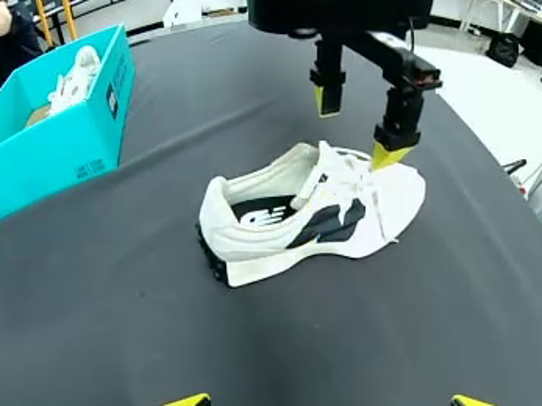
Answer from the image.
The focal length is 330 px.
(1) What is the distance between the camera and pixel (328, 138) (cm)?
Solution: 53.0 cm from the camera.
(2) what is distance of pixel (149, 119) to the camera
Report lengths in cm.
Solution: I'd estimate 58.2 cm.
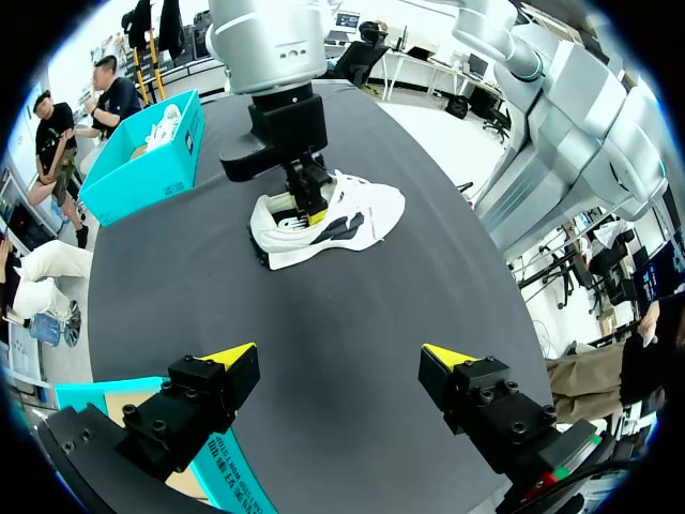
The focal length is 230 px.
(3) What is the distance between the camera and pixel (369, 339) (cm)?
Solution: 33.6 cm from the camera.
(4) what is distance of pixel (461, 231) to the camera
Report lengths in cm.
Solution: I'd estimate 47.1 cm.
